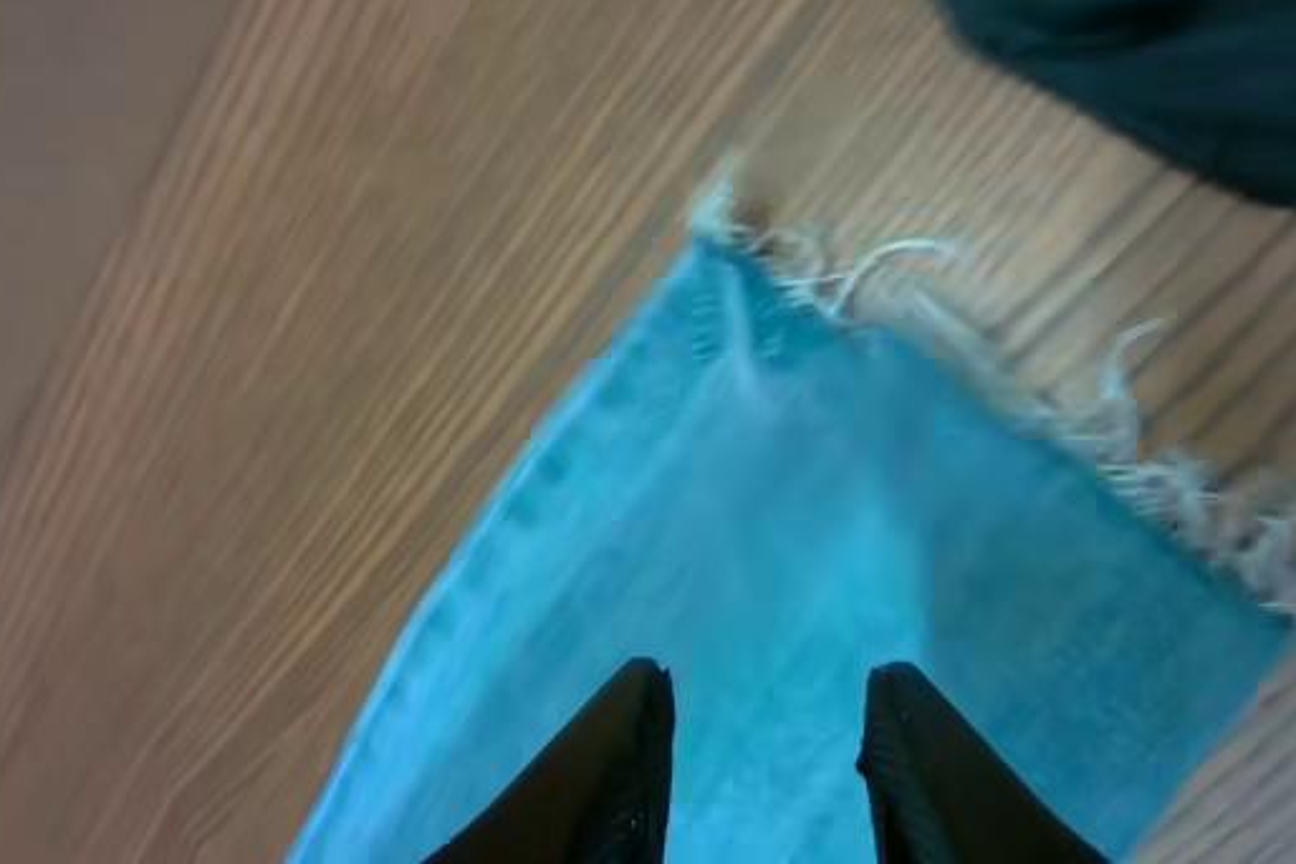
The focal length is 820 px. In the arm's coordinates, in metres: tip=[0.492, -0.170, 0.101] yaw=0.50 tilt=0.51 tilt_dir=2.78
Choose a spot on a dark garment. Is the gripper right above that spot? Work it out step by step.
Dark garment: pixel (1279, 82)
Going straight down, the gripper lands at: (918, 532)
Offset right in the image ≈ 0.068 m
Offset up in the image ≈ 0.094 m
Image right, in the arm's axes = (cos(yaw), sin(yaw)) = (cos(0.50), sin(0.50)) = (0.878, 0.479)
Image up, in the arm's axes = (-sin(yaw), cos(yaw)) = (-0.479, 0.878)
Move = offset right * image right + offset up * image up = 0.068 * (0.878, 0.479) + 0.094 * (-0.479, 0.878) = (0.015, 0.115) m
New position = tip + move = (0.492, -0.170) + (0.015, 0.115) = (0.507, -0.055) m
Distance to move = sqrt(0.015^2 + 0.115^2) = 0.116 m
Lined up (within 0.02 m)? 0.116 >= 0.02, so no
